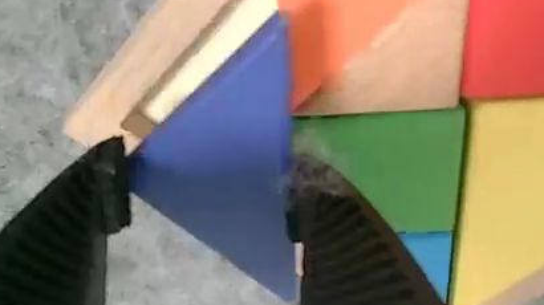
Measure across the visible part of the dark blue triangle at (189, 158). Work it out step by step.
Physical size: about 3.4 cm
Opposite edges: (129, 160), (289, 155)
Size in pixels = sqrt((289 - 129)^2 + (160 - 155)^2) = 160 px
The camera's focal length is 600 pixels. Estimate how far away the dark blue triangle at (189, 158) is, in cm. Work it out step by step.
Distance = focal length * physical size / size in pixels = 600 * 3.4 / 160 = 12.8 cm
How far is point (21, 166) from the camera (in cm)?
15.2
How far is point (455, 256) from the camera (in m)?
0.147
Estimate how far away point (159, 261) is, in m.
0.166
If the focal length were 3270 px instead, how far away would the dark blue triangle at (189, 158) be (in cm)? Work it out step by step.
Distance = focal length * physical size / size in pixels = 3270 * 3.4 / 160 = 69.5 cm
